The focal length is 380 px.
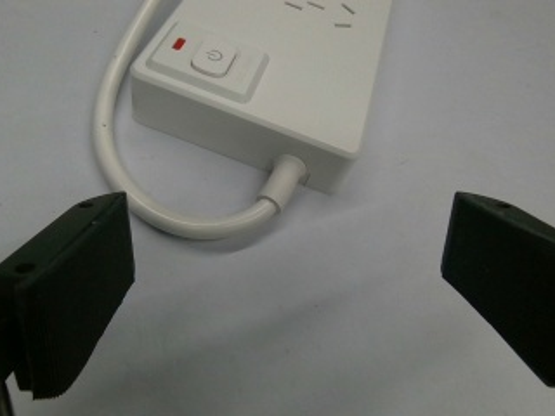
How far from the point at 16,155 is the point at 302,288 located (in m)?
0.112

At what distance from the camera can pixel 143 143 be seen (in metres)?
0.144

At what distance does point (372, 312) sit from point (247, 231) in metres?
0.052

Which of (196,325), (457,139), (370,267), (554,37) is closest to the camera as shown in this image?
(196,325)

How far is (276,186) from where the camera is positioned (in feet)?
0.439

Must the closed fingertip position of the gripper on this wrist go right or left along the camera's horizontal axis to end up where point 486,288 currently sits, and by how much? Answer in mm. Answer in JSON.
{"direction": "right", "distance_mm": 43}

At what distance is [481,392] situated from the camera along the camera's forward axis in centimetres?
12.8

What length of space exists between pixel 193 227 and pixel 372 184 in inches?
3.03

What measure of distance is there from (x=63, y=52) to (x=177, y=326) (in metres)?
0.126

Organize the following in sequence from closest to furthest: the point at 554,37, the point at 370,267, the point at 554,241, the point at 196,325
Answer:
the point at 554,241 < the point at 196,325 < the point at 370,267 < the point at 554,37

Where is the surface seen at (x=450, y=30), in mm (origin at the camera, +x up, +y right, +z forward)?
(106, 103, 227)

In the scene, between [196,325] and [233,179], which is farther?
[233,179]

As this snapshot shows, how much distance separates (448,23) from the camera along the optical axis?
230 millimetres

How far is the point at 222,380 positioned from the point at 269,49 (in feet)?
0.397

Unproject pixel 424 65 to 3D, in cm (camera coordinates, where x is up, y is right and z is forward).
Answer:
(7.7, 7.8, 20.4)

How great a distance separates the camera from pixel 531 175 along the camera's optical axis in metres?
0.181

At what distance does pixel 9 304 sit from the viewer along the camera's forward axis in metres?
0.061

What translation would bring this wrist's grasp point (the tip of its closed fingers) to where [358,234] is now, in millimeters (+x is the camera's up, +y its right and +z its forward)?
(-8, 25, 33)

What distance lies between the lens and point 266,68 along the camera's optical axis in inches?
5.65

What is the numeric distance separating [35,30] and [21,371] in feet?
0.505

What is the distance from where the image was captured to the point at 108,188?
13.3 centimetres

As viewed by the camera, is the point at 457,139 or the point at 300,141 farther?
the point at 457,139

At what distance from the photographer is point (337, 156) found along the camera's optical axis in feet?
0.435

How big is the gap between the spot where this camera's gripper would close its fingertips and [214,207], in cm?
3.9

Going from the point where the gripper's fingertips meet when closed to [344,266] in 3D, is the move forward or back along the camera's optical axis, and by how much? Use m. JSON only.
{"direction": "forward", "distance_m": 0.026}

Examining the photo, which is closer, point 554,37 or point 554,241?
point 554,241

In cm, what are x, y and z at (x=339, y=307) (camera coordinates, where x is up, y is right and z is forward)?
(-3.4, 2.1, 13.0)
